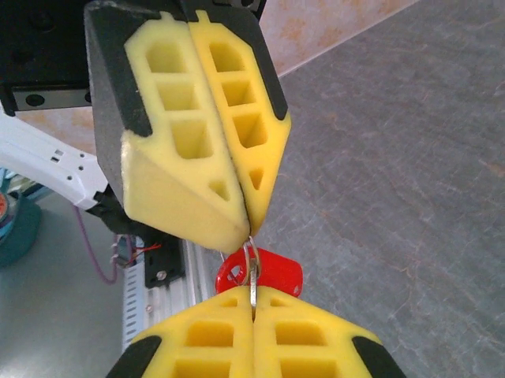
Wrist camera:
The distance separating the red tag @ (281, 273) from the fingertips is 23 mm.
